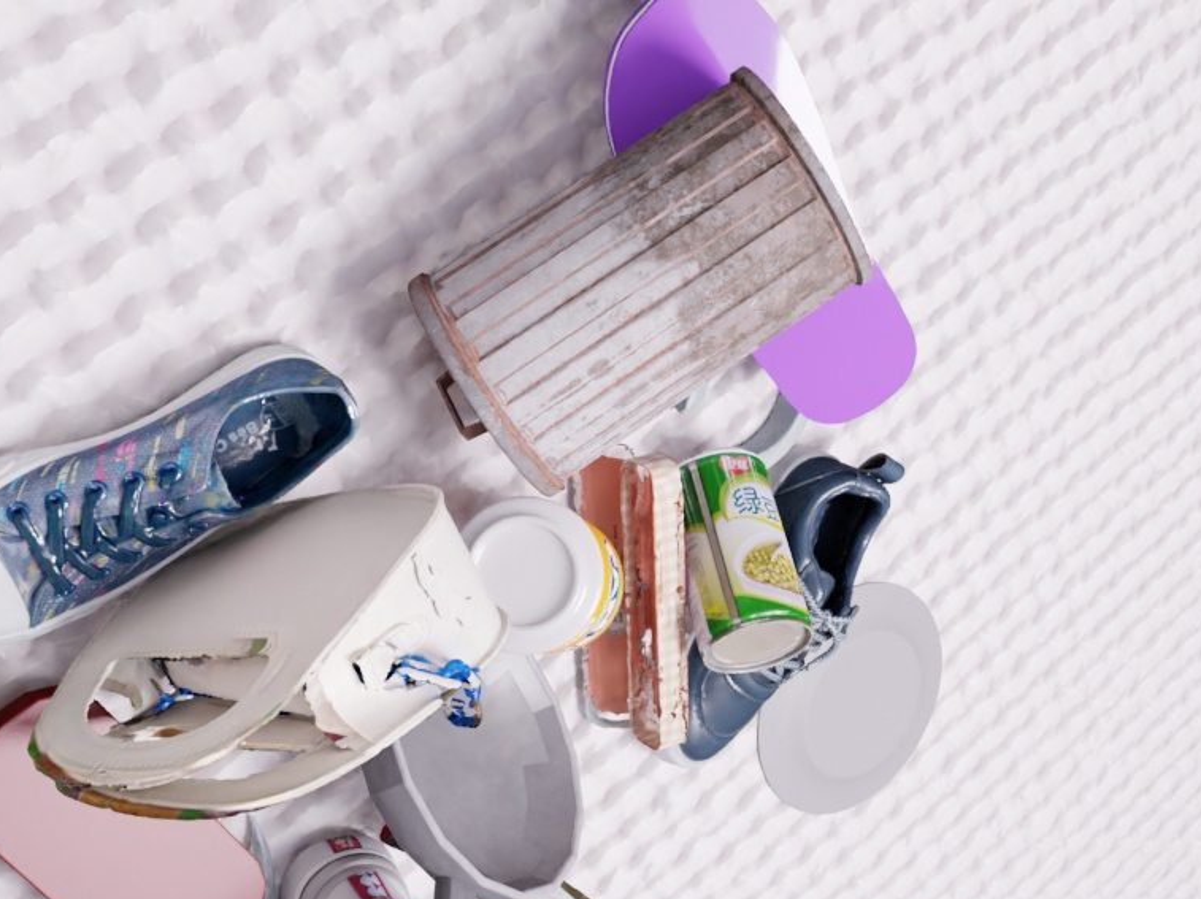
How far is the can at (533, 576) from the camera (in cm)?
77.9
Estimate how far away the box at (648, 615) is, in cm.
86.6
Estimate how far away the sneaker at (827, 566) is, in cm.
92.5
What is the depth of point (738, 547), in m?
0.829
